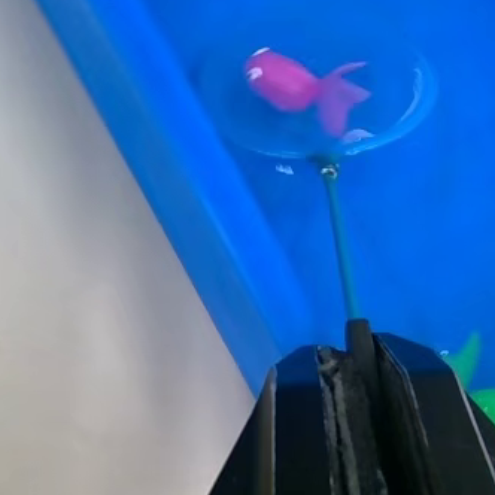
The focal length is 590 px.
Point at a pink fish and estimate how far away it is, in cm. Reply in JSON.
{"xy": [284, 81], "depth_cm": 17.4}
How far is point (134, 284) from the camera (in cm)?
18.3
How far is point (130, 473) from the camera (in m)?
0.168
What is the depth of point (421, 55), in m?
0.206
